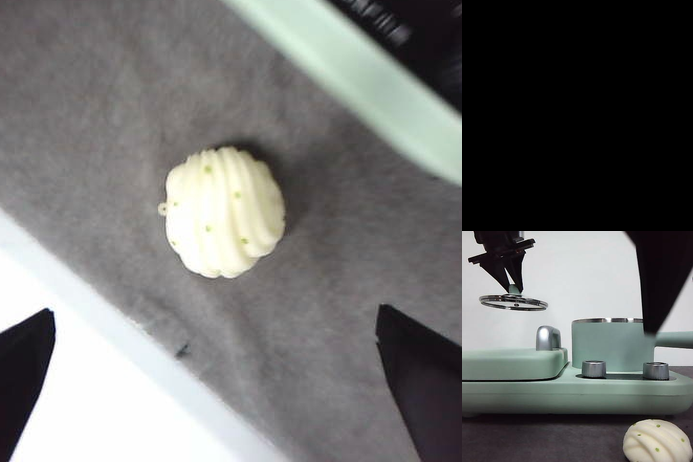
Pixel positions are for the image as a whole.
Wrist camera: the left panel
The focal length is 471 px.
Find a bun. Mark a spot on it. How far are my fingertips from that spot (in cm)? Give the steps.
Where the fingertips would meet: at (219, 322), depth ≈ 12.3 cm
Bun: at (225, 212), depth ≈ 19.7 cm
Forward = object depth − fingertip depth = 19.7 − 12.3 = 7.4 cm
Right of the fingertips ≈ 0.3 cm
Down from the fingertips ≈ -2.8 cm
Straight-line distance = √(forward² + right² + down²) = √(7.4² + 0.3² + (-2.8)²) = 7.9 cm
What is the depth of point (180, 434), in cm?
24.5
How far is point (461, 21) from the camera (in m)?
0.147
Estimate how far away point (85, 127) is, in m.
0.228
